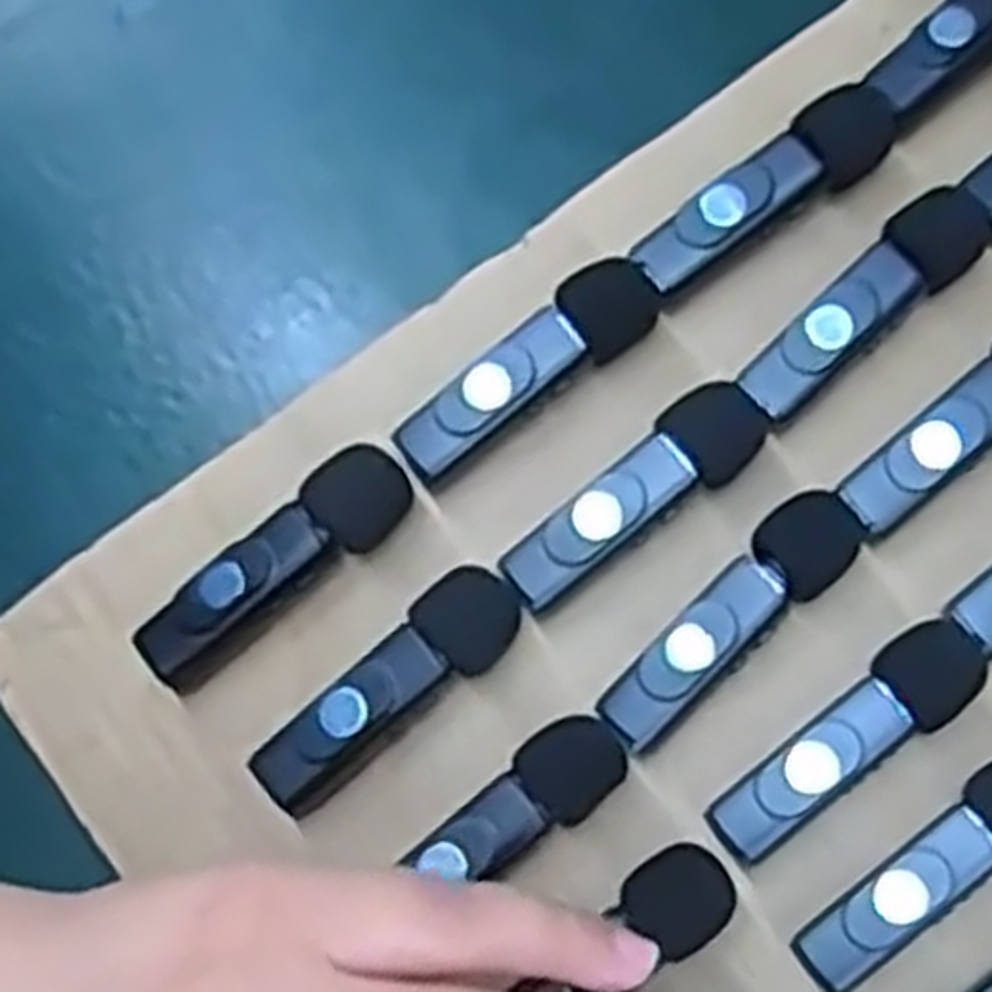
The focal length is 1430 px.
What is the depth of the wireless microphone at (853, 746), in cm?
29.4
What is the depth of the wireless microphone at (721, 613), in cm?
30.0
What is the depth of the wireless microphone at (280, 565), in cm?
30.6
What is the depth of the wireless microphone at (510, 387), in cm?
31.2
